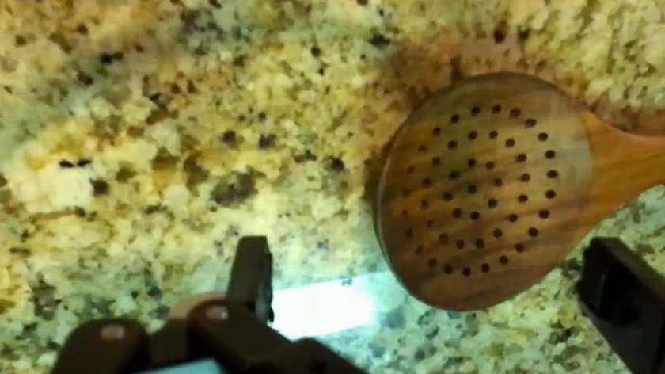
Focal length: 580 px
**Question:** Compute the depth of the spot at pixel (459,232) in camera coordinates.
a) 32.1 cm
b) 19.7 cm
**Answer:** b) 19.7 cm

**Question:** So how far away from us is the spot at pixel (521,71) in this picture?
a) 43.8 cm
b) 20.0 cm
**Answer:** b) 20.0 cm

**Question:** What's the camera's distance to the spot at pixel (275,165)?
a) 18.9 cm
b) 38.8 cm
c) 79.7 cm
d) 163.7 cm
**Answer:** a) 18.9 cm

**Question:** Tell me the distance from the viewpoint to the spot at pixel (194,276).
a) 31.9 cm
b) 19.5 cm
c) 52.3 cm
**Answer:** b) 19.5 cm

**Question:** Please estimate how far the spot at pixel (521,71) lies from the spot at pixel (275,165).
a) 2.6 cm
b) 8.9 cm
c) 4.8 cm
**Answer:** b) 8.9 cm

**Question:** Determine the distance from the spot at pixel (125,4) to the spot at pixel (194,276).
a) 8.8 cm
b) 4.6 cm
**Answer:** a) 8.8 cm

